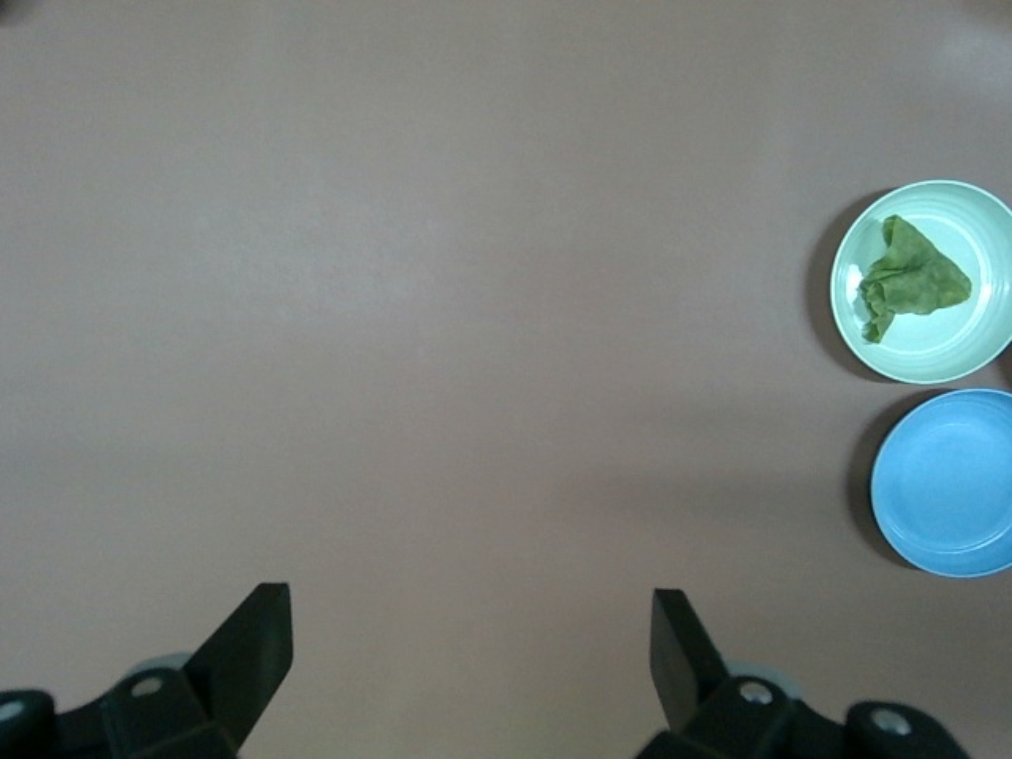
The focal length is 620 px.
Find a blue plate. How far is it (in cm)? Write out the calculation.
Location: (949, 483)
Opposite edges: (940, 396), (940, 574)
Size in the image = 574 − 396 = 178 px
Actual size ≈ 18.8 cm
Depth = focal length × actual size ÷ size in the image = 620 × 18.8 ÷ 178 = 65.5 cm
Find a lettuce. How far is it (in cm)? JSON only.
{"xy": [905, 280], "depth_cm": 59.8}
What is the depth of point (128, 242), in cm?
62.4
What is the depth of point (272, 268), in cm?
62.5
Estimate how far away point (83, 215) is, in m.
0.621
